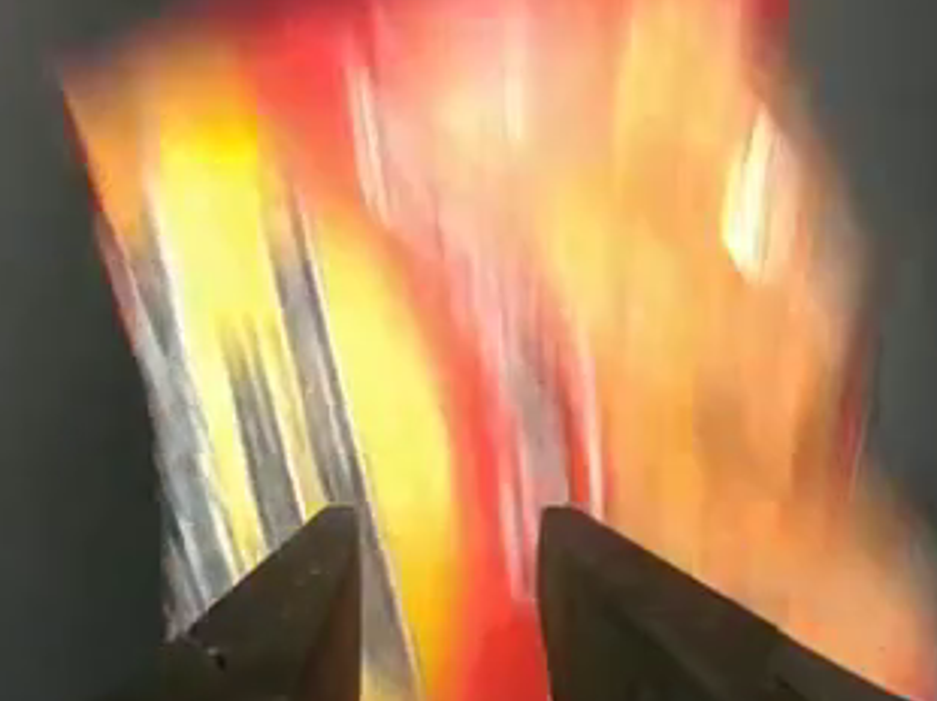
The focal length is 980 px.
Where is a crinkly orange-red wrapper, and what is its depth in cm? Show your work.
Pixel: (430, 131)
Edge pixels: (165, 469), (858, 312)
Size in the image = √((858 − 165)² + (469 − 312)²) = 711 px
Actual size ≈ 11.2 cm
Depth = focal length × actual size / size in the image = 980 × 11.2 / 711 = 15.4 cm
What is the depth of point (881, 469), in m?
0.14
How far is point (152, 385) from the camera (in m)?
0.17
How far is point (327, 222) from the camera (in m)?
0.16
